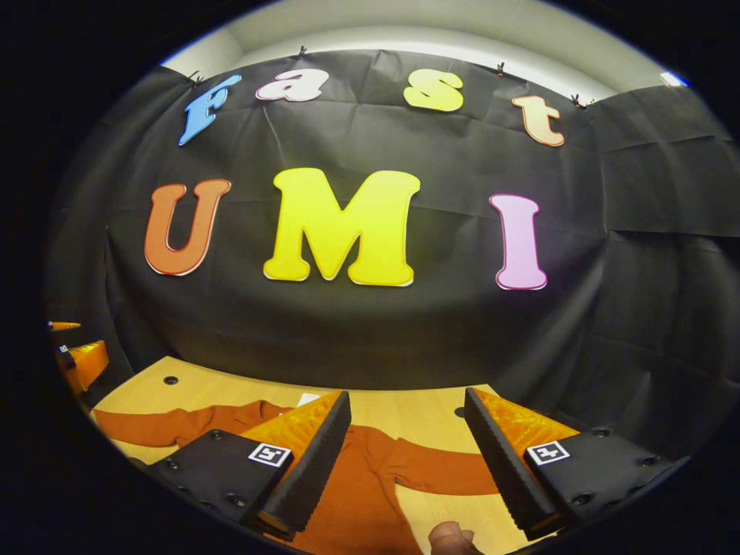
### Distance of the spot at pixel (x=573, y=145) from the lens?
0.561 m

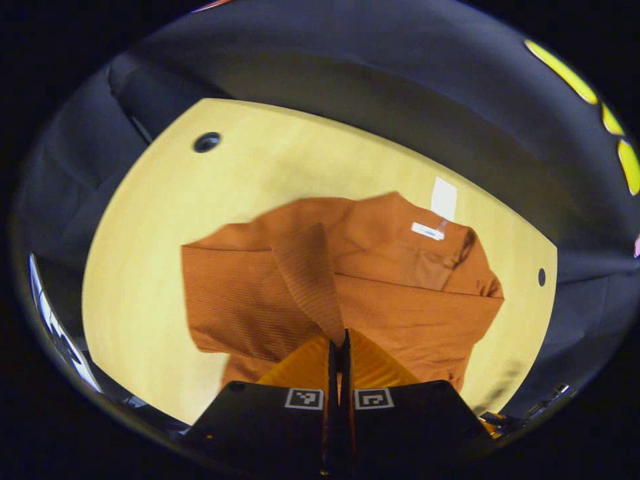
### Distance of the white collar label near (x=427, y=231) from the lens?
0.295 m

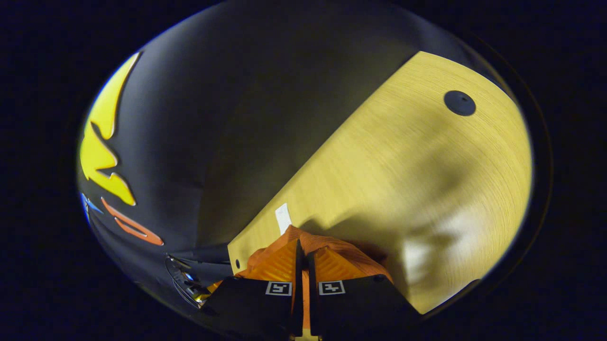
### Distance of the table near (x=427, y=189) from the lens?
0.147 m

